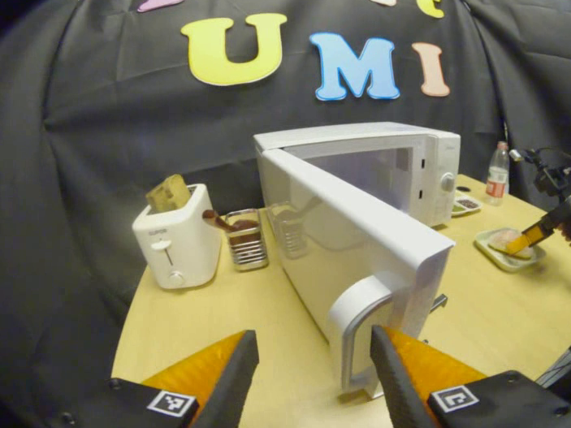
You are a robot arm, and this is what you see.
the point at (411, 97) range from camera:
84 centimeters
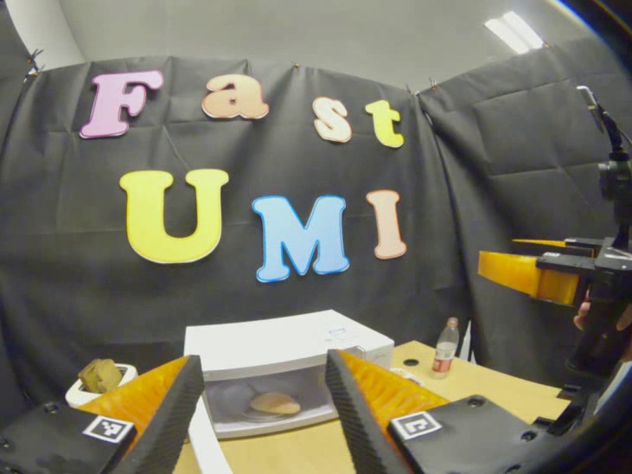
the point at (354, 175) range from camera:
105 centimeters
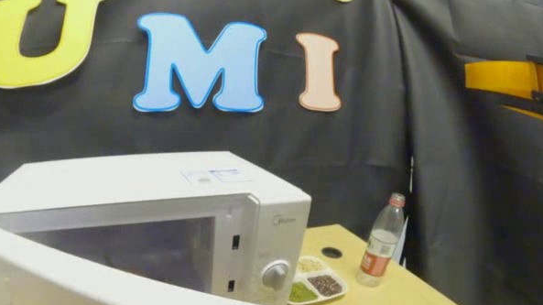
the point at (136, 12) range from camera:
59 centimeters
